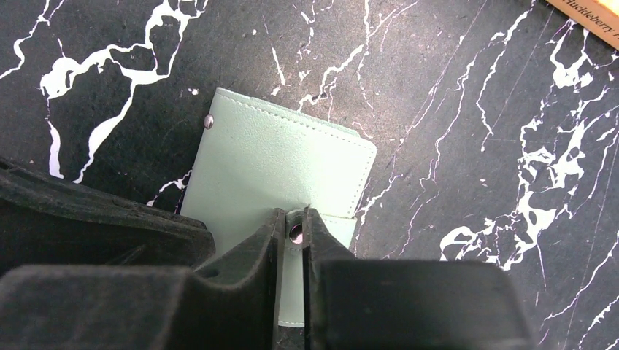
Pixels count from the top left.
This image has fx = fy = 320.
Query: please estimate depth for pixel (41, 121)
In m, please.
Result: 0.141 m
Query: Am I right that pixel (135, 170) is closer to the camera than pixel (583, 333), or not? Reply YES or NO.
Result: YES
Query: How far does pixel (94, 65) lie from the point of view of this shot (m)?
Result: 0.140 m
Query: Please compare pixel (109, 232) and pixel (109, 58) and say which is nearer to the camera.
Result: pixel (109, 232)
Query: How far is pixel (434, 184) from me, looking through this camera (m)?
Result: 0.174 m
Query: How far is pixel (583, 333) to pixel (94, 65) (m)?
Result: 0.327 m
